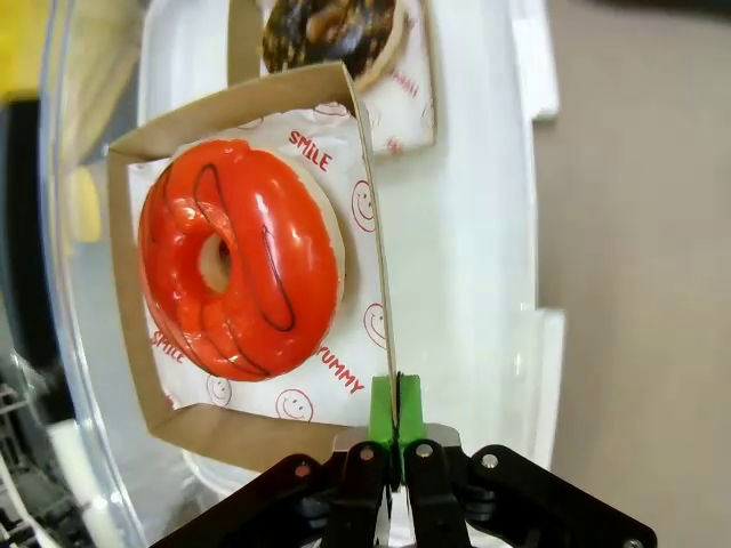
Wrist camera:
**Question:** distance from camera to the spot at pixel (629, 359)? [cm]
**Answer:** 21.4 cm

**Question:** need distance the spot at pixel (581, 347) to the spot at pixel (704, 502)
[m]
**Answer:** 0.168 m

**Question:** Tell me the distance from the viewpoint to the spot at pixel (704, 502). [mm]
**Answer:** 202 mm

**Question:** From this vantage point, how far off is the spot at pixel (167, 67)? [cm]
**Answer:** 28.4 cm

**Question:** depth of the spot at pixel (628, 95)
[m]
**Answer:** 0.184 m

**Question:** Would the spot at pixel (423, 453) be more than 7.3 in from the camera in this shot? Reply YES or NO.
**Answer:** NO

